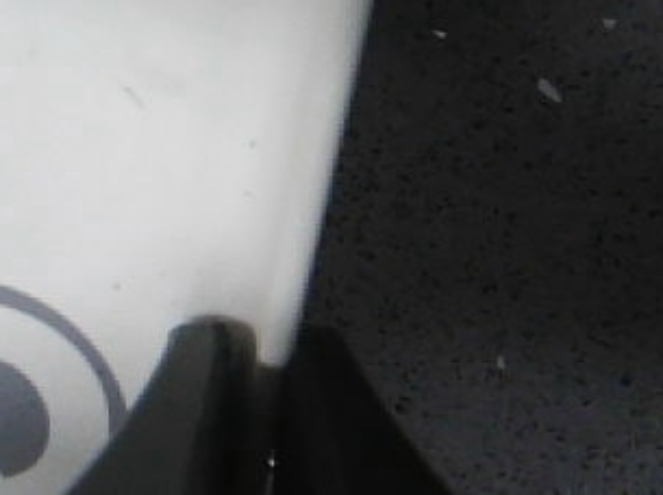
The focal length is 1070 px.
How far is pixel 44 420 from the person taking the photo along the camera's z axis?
0.454 ft

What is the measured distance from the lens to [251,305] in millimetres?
126

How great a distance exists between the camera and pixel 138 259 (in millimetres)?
129

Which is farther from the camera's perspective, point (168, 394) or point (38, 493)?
point (38, 493)

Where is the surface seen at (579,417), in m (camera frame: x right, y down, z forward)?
(0.064, 0.044, 0.292)

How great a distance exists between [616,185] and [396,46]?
0.068 m

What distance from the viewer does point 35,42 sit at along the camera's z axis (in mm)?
117

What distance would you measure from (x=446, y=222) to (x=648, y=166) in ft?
0.177

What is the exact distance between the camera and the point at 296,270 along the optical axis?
124 millimetres

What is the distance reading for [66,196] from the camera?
0.127m

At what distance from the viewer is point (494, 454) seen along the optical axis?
0.962 ft

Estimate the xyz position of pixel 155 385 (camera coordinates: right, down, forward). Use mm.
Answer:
(-16, 12, 98)

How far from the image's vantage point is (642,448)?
0.963ft

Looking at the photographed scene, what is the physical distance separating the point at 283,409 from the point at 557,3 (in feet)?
0.667

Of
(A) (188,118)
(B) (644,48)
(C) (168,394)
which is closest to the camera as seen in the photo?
(C) (168,394)

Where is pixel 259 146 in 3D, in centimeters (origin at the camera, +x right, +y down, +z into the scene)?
(-0.8, -1.2, 12.5)

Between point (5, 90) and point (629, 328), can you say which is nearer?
point (5, 90)

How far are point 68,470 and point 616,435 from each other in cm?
18.7

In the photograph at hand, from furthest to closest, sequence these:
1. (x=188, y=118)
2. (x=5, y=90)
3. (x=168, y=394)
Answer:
(x=188, y=118) > (x=5, y=90) > (x=168, y=394)

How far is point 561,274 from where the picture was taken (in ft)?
0.949

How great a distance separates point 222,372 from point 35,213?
0.039 m

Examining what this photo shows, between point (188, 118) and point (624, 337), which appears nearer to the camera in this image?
point (188, 118)
